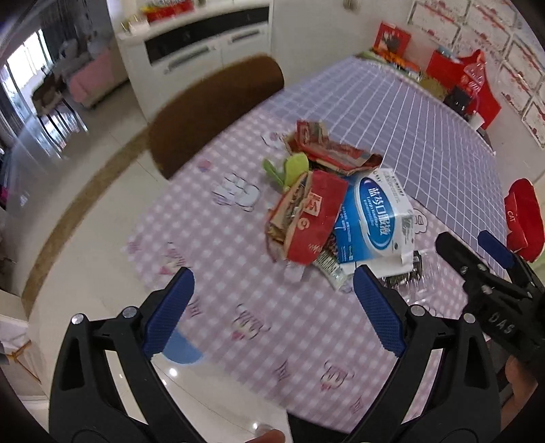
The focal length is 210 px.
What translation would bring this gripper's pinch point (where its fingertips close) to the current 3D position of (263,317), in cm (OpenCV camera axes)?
(-1.5, 11.6, 13.8)

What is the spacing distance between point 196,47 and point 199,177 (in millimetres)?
929

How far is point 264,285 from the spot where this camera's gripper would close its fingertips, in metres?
0.176

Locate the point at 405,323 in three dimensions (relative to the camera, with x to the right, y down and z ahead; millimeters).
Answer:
(56, 49, 67)

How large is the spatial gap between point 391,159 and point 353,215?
247 mm

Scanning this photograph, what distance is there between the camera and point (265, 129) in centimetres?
42.9

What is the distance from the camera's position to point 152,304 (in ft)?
0.261

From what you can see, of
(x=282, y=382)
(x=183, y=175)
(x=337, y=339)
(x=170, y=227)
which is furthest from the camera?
(x=183, y=175)

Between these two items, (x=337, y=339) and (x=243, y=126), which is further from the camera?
(x=243, y=126)

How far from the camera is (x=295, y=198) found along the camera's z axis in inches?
10.98

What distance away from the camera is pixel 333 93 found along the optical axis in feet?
1.715

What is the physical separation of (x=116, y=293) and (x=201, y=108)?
1.102m

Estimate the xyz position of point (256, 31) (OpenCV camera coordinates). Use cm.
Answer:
(-11.4, -117.6, 100.3)

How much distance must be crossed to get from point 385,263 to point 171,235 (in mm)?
337

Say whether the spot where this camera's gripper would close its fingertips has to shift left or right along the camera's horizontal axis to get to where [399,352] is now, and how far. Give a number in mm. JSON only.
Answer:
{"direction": "right", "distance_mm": 53}

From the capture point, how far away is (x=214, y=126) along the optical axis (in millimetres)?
433

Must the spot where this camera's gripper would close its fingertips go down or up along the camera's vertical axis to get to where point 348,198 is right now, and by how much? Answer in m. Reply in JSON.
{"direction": "up", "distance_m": 0.052}

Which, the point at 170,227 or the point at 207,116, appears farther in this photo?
the point at 207,116

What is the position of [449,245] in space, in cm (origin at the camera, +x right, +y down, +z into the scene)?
(12.8, 2.5, 11.2)

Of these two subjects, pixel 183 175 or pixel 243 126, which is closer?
pixel 183 175

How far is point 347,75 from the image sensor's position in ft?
1.939

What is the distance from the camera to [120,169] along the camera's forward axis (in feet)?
4.063

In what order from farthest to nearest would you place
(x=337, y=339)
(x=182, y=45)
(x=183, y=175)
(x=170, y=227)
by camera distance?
(x=182, y=45) → (x=183, y=175) → (x=170, y=227) → (x=337, y=339)

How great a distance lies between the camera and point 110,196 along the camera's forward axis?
3.709 feet

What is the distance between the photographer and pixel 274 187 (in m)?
0.366

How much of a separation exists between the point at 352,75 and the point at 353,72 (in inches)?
1.59

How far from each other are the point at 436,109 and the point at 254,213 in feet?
2.749
